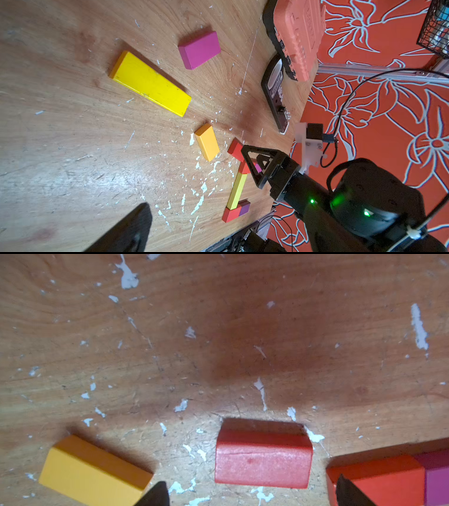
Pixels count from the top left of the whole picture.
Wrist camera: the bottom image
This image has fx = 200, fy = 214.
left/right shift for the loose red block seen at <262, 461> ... 0.2 in to the right
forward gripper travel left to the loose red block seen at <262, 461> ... 1.1 in
